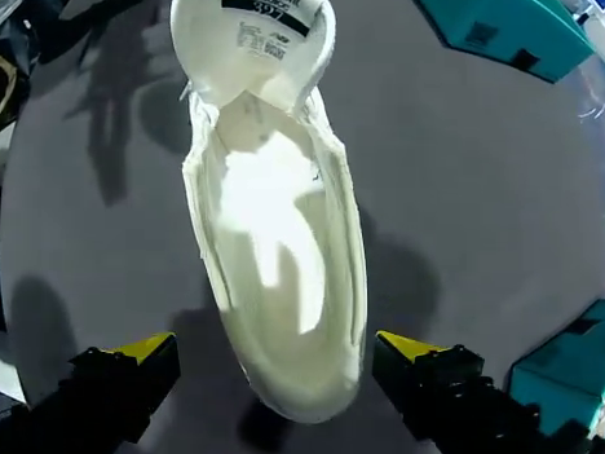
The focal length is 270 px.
### How far does the camera sit from the spot at pixel column 476, row 308? Don't use digits.
Nine inches

### Tell me the distance between the camera and the spot at pixel column 467, row 122. Don't use digits.
Ten inches

### From the camera, how far is the spot at pixel column 107, row 129? Don't use digits.
Nine inches

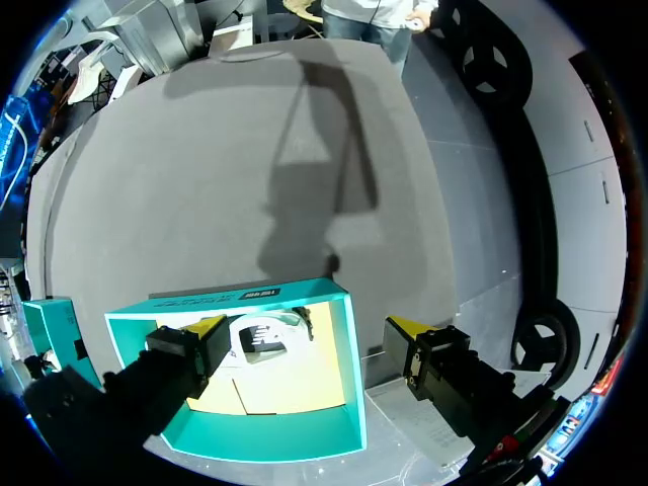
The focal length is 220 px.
### How far does the camera sit from the spot at pixel column 462, row 216? Don't use digits.
Fifty inches

### Tell me the distance between the camera and the spot at pixel column 382, row 376. Don't use digits.
Fifteen inches

### From the camera, how far is the spot at pixel column 182, row 201? Don't use digits.
Fourteen inches

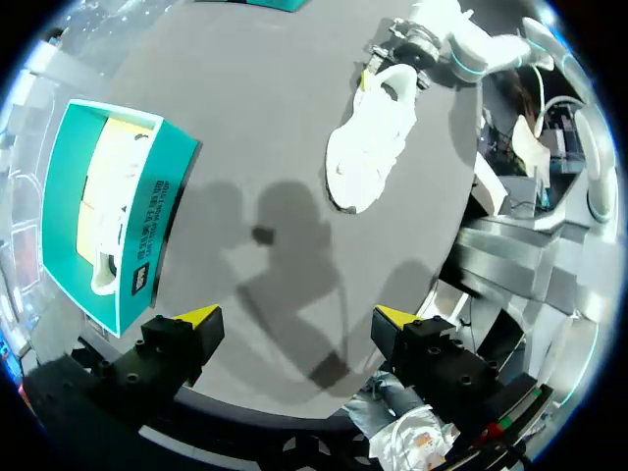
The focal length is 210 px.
### How far does the camera sit from the spot at pixel column 279, row 409? Don't use digits.
Nineteen inches

### Tell me the distance between the camera and the spot at pixel column 237, row 91. Don't use digits.
Twelve inches

### From the camera, how far is the spot at pixel column 286, row 386? Don't use digits.
Eighteen inches

